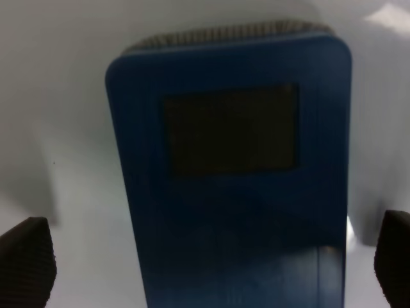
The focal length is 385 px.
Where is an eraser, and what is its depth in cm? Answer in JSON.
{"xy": [230, 180], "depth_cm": 9.5}
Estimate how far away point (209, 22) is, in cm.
10.8
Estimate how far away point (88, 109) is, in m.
0.118
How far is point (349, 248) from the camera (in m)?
0.125
